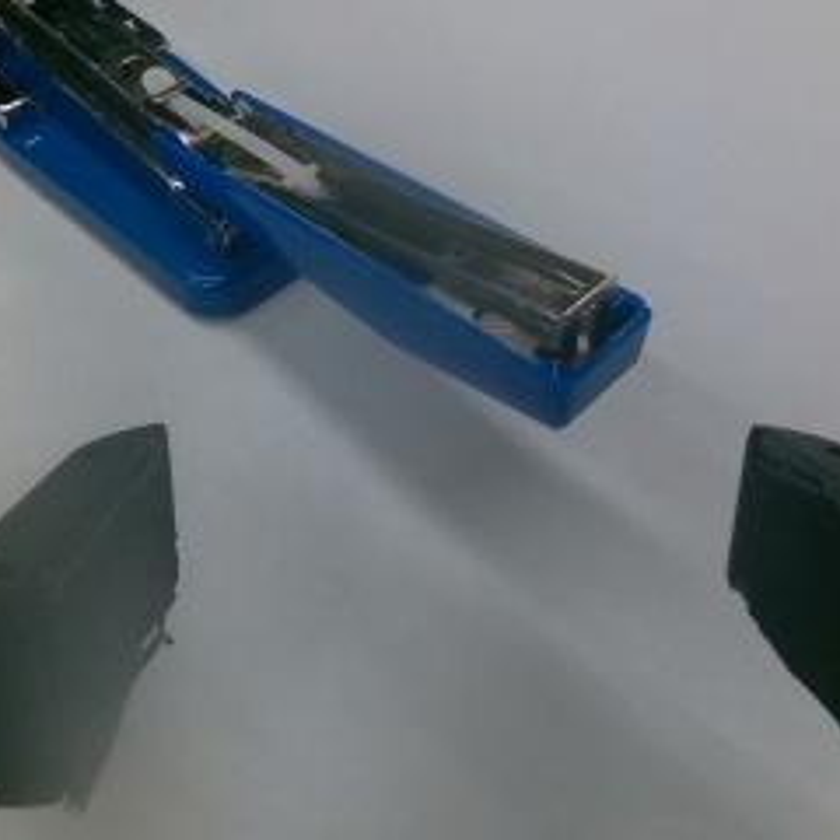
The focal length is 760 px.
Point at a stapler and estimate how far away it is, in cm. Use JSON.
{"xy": [222, 194], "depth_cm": 16.0}
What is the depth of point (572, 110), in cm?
22.7
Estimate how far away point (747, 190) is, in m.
0.208
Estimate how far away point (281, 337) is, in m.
0.175
